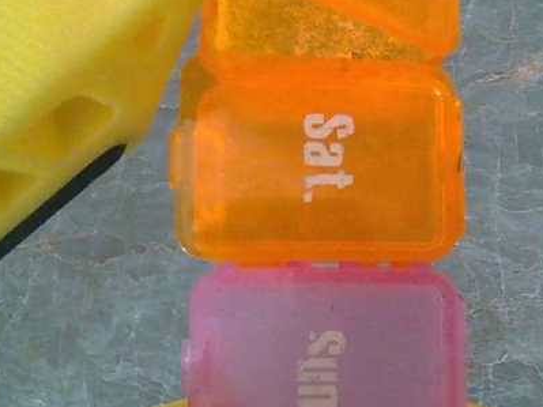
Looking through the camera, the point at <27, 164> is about 6.6 cm away.
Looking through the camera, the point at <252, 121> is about 7.5 cm away.
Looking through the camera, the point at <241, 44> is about 7.9 cm away.
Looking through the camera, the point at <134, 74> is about 6.4 cm away.
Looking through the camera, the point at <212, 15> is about 8.1 cm away.
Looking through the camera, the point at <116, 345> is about 27.5 cm away.
